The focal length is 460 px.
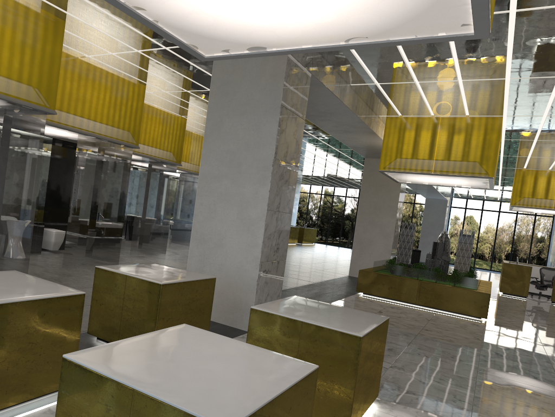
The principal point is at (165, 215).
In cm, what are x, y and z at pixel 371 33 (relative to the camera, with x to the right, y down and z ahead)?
(201, -176, 449)

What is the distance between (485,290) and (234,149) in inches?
408

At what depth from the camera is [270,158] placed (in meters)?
8.80

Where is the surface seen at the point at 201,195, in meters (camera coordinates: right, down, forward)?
(0.76, -0.42, 9.66)

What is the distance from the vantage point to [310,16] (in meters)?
4.28

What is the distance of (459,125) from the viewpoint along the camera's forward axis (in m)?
13.8

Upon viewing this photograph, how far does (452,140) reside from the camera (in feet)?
45.4

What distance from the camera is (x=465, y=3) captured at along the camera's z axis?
368cm

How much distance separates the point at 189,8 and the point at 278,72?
4800mm

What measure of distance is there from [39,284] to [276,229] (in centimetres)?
544

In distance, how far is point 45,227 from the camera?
16.2 meters

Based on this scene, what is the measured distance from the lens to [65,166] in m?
16.6

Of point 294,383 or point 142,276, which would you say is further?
point 142,276

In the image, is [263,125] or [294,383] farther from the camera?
[263,125]

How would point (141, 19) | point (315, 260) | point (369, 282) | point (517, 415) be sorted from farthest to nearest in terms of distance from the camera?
point (315, 260)
point (369, 282)
point (517, 415)
point (141, 19)

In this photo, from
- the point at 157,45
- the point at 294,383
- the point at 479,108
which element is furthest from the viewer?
the point at 479,108

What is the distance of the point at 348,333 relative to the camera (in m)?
4.92

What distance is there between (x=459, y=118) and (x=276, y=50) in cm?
1139

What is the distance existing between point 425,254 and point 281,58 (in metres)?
36.5

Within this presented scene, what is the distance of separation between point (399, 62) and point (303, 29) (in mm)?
6708

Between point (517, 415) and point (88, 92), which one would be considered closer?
point (517, 415)

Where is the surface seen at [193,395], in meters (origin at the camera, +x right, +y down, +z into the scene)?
(0.16, 1.07, 2.76)

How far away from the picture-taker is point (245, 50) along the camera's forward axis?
213 inches
